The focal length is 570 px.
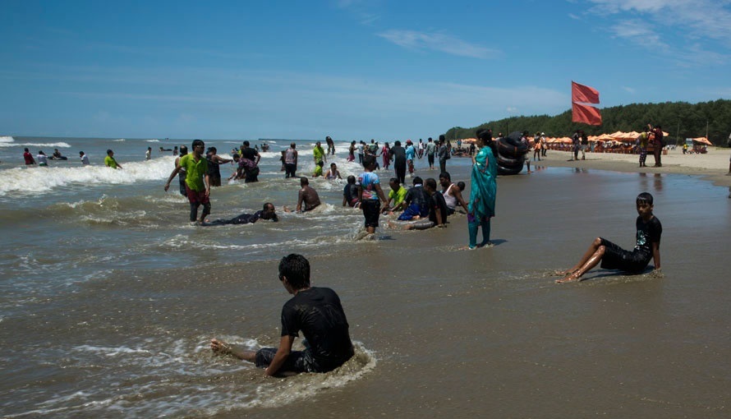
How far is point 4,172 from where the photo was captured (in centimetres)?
2125

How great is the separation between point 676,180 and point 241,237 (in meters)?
13.5

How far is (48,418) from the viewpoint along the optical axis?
3396 millimetres

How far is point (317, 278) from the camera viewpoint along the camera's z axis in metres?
6.82

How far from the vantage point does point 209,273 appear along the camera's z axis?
23.4 feet

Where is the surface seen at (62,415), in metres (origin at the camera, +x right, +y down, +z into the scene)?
(-1.83, 1.24, 3.44)

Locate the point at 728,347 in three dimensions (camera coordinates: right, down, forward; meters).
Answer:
(2.52, 0.96, 3.96)

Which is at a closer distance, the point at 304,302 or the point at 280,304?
the point at 304,302

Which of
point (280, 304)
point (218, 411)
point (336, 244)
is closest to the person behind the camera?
point (218, 411)

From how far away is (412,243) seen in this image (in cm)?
910

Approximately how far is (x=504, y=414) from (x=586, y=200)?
10.9 m

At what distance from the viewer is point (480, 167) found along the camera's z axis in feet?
25.6

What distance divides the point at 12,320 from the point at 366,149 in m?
23.9

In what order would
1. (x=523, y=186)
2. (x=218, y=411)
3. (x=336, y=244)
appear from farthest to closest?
1. (x=523, y=186)
2. (x=336, y=244)
3. (x=218, y=411)

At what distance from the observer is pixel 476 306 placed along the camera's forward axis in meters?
5.29

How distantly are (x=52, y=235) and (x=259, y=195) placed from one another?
8.87 metres

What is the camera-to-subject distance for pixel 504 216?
38.1 feet

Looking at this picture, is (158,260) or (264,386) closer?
(264,386)

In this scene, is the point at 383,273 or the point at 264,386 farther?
the point at 383,273

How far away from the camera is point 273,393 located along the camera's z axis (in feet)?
12.0

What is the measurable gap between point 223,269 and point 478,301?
11.4 ft

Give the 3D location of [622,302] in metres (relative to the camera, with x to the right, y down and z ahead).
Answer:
(2.31, 0.84, 5.13)

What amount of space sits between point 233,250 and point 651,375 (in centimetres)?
648
